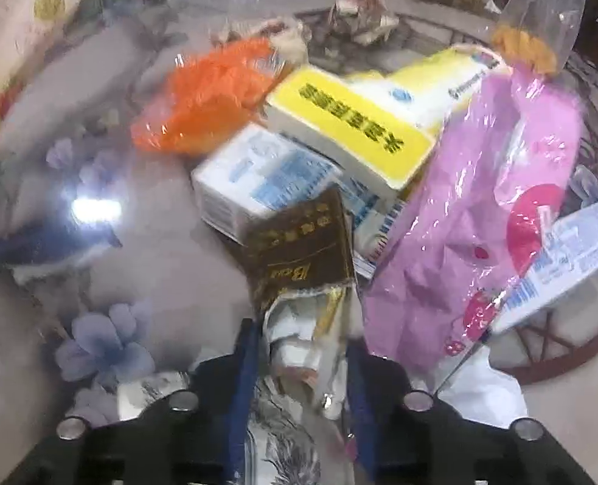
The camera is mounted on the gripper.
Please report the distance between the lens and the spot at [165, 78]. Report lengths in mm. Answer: about 290 millimetres
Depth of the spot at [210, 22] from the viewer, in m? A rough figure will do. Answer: about 0.35 metres
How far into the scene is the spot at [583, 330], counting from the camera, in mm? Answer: about 194 millimetres
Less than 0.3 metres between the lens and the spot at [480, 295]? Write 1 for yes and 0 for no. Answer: 1
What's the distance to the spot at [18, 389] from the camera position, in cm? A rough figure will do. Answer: about 15 centimetres
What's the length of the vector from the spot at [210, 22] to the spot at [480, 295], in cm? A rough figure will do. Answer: about 39 centimetres
